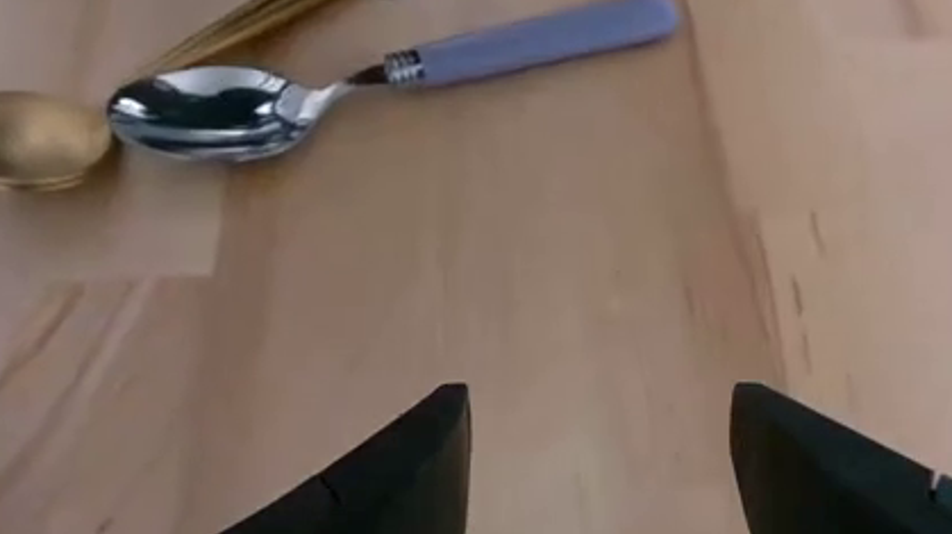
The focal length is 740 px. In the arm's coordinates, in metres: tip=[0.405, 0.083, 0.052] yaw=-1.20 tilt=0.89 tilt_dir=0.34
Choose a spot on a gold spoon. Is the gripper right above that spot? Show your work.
Gold spoon: at (5, 139)
Where the gripper would land: (580, 509)
Gap right in the image ≈ -0.147 m
Gap up in the image ≈ 0.086 m
Image right, in the arm's axes = (cos(yaw), sin(yaw)) = (cos(-1.20), sin(-1.20)) = (0.362, -0.932)
Image up, in the arm's axes = (-sin(yaw), cos(yaw)) = (0.932, 0.362)
Move = gap right × image right + gap up × image up = -0.147 × (0.362, -0.932) + 0.086 × (0.932, 0.362) = (0.027, 0.168) m
Target = tip + move = (0.405, 0.083) + (0.027, 0.168) = (0.432, 0.251) m
Length of the move = √(0.027² + 0.168²) = 0.170 m
Lined up (within 0.02 m)? 0.170 ≥ 0.02, so no
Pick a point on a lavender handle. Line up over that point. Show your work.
Lavender handle: at (625, 21)
Where the gripper would land: (580, 509)
Gap right in the image ≈ 0.017 m
Gap up in the image ≈ 0.146 m
Image right, in the arm's axes = (cos(yaw), sin(yaw)) = (cos(-1.20), sin(-1.20)) = (0.362, -0.932)
Image up, in the arm's axes = (-sin(yaw), cos(yaw)) = (0.932, 0.362)
Move = gap right × image right + gap up × image up = 0.017 × (0.362, -0.932) + 0.146 × (0.932, 0.362) = (0.142, 0.037) m
Target = tip + move = (0.405, 0.083) + (0.142, 0.037) = (0.547, 0.120) m
Length of the move = √(0.142² + 0.037²) = 0.147 m
Lined up to begin with (within 0.02 m)? 0.147 ≥ 0.02, so no
